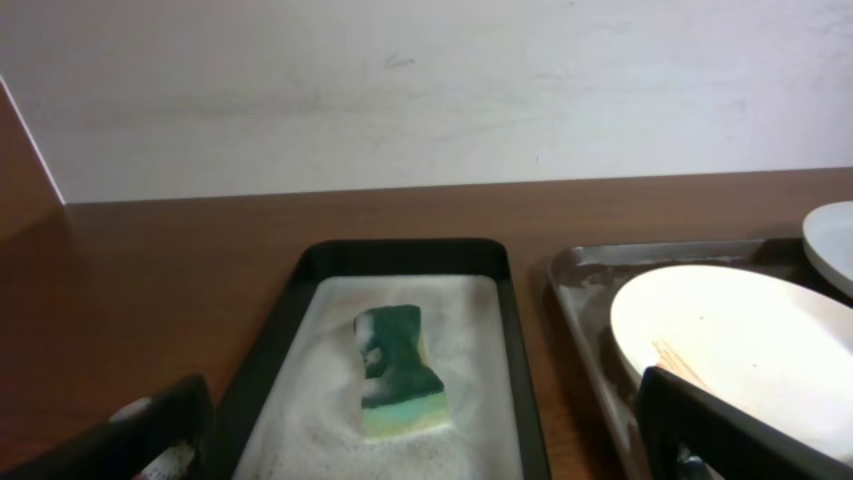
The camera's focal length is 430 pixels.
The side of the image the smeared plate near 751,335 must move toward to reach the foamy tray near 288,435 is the left.
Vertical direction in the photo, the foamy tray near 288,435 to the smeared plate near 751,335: up.
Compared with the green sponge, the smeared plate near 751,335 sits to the right in the photo.
